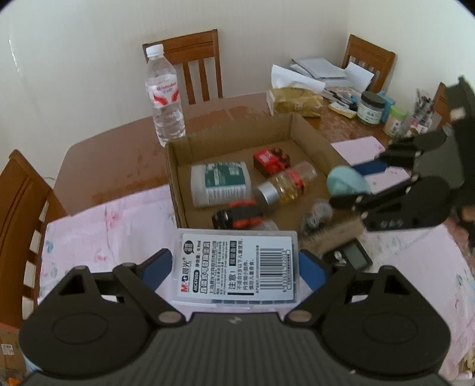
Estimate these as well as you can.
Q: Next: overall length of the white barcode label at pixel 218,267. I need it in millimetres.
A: approximately 73 mm
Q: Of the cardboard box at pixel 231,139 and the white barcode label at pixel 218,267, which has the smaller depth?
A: the white barcode label
